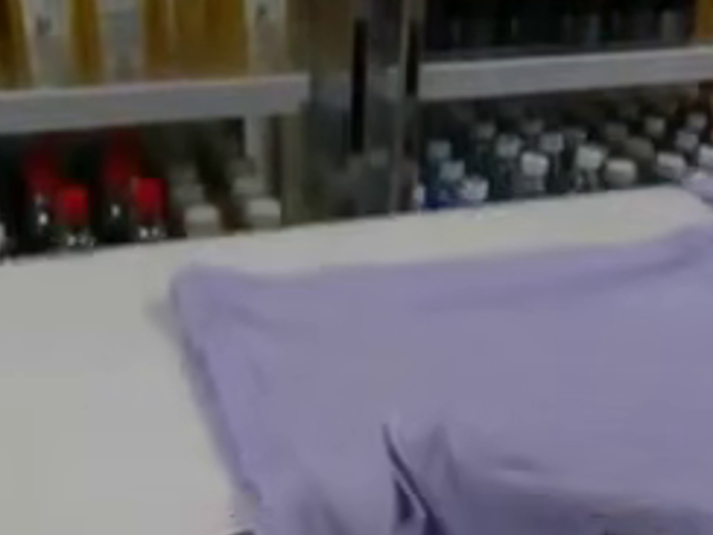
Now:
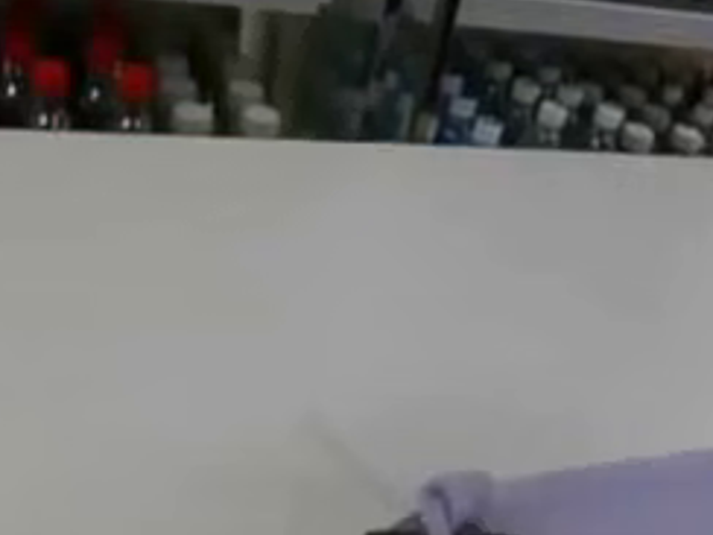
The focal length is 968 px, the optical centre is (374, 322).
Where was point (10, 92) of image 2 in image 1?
[41, 220]
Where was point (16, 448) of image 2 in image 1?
[1, 486]
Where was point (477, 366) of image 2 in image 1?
[357, 390]
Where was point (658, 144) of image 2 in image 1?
[642, 175]
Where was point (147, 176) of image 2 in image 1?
[109, 281]
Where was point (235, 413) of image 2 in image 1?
[162, 445]
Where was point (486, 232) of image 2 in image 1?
[383, 285]
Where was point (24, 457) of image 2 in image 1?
[7, 491]
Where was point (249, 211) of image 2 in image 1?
[188, 297]
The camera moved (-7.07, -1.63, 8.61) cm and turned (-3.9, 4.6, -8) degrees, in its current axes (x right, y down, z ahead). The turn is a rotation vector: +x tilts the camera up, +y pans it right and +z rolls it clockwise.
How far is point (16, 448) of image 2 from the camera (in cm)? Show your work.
Match in image 1: (1, 486)
Lens distortion: small
Without the rotation = (1, 486) rotated by (3.9, -4.6, 8) degrees = (-103, 363)
Shift in x = -103 − 16 = -119 px
Pixels from centre = -103 − 374 = -477 px
Depth = (focal length × move right − pixels from centre × move ahead) / shift = (968 × (-7.07) − (-477) × 8.61) / (-119) = (-6843.76 − (-4106.97)) / (-119) = -2736.79 / (-119) = 23.0 cm
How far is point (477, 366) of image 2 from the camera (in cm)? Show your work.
Match in image 1: (357, 390)
Lens distortion: small
Without the rotation = (357, 390) rotated by (3.9, -4.6, 8) degrees = (275, 316)
Shift in x = 275 − 477 = -202 px
Pixels from centre = 275 − 374 = -99 px
Depth = (focal length × move right − pixels from centre × move ahead) / shift = (968 × (-7.07) − (-99) × 8.61) / (-202) = (-6843.76 − (-852.39)) / (-202) = -5991.37 / (-202) = 29.7 cm
